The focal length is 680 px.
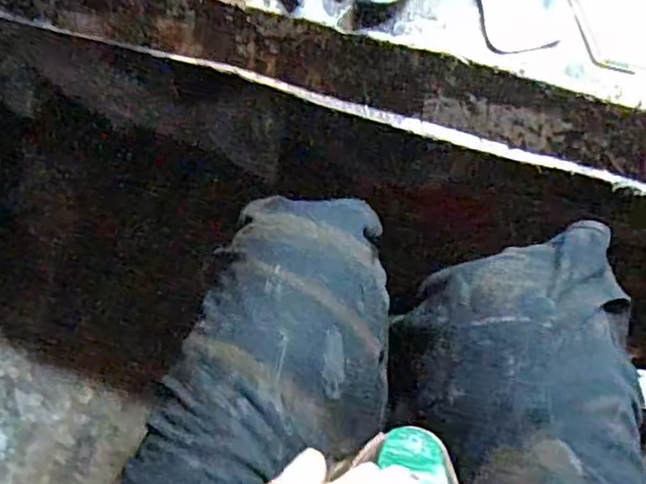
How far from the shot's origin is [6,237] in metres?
0.89

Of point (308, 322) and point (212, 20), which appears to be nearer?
point (308, 322)

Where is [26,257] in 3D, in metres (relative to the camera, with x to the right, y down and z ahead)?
(-0.402, 0.021, 0.910)

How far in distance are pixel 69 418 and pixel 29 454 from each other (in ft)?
0.22

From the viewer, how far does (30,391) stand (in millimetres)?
930

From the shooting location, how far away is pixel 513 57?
0.45m

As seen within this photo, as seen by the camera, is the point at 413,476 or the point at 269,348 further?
the point at 269,348

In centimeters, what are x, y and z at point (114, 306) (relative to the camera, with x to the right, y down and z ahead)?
(-29.2, 9.0, 95.0)

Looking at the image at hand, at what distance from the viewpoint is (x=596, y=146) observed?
47.7 centimetres

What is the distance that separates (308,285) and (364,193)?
26.2 cm

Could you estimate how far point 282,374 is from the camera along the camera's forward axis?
40.1cm

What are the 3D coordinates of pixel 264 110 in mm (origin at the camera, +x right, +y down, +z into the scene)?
(-54, -121, 614)

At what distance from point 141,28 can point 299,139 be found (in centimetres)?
18.5

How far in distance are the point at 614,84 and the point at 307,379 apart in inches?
10.73

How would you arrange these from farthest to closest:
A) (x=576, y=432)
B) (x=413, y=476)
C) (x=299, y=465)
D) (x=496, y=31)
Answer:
1. (x=496, y=31)
2. (x=576, y=432)
3. (x=413, y=476)
4. (x=299, y=465)

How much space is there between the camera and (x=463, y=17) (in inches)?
18.01

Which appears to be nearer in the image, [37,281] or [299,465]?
[299,465]

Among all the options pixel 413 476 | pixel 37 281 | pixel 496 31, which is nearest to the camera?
pixel 413 476

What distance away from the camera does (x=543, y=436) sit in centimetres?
38.9

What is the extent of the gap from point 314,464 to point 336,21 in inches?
12.82

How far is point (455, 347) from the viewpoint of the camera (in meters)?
0.43

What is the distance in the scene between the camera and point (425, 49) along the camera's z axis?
45.2 centimetres

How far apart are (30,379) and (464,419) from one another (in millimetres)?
720
